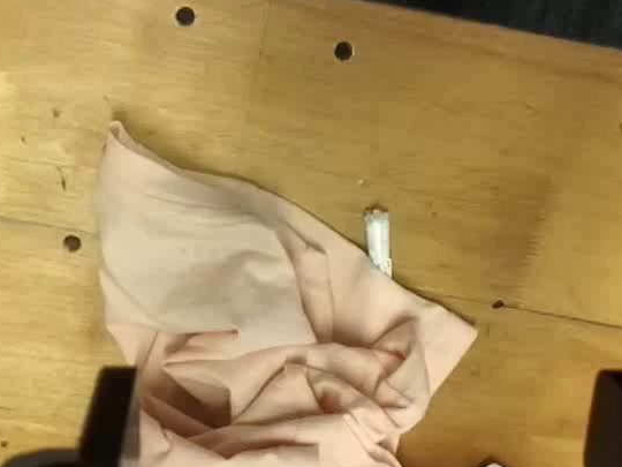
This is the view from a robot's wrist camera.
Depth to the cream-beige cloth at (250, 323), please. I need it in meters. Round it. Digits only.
0.41
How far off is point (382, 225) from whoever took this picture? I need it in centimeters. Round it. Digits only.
45
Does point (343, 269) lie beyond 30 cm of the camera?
Yes.
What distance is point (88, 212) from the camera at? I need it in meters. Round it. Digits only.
0.44
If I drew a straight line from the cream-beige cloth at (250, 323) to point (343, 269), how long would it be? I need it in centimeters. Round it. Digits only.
7
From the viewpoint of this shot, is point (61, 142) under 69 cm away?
Yes.
